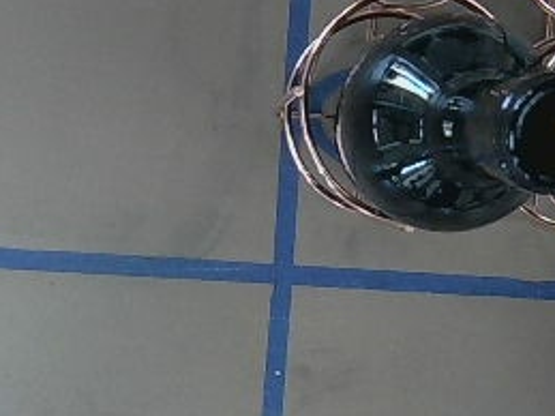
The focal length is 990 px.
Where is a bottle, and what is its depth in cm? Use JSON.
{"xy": [459, 127], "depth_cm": 28.3}
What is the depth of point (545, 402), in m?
0.50
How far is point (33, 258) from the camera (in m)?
0.47
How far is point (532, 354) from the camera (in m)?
0.50
